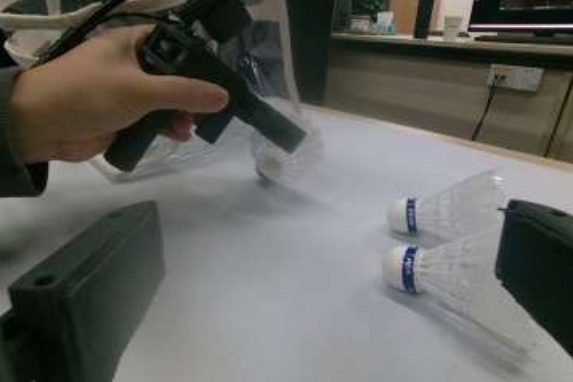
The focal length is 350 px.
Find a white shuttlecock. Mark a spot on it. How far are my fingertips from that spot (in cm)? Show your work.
Where the fingertips would meet: pixel (325, 209), depth ≈ 11.2 cm
White shuttlecock: pixel (448, 272), depth ≈ 17.6 cm
Forward = object depth − fingertip depth = 17.6 − 11.2 = 6.4 cm
Right of the fingertips ≈ 6.8 cm
Down from the fingertips ≈ 3.6 cm
Distance = √(forward² + right² + down²) = √(6.4² + 6.8² + 3.6²) = 10.0 cm
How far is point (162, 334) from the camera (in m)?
0.177
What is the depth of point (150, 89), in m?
0.214
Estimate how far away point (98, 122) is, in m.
0.215
